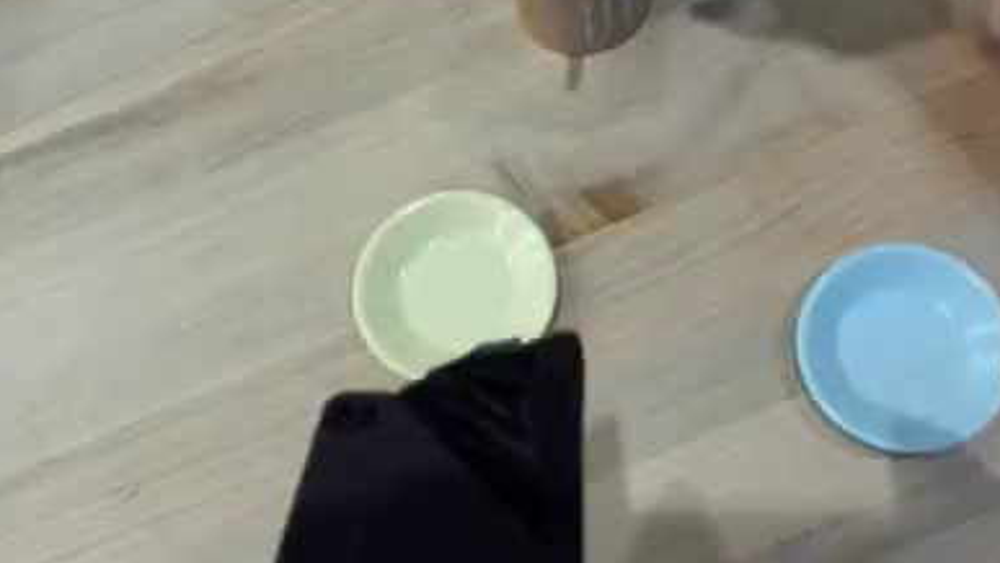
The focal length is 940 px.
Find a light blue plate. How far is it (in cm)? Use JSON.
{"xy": [900, 324], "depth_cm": 35.4}
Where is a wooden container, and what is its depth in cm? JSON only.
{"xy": [580, 1], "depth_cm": 36.2}
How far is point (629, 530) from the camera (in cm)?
34.4
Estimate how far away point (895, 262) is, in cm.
35.6
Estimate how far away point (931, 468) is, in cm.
34.3
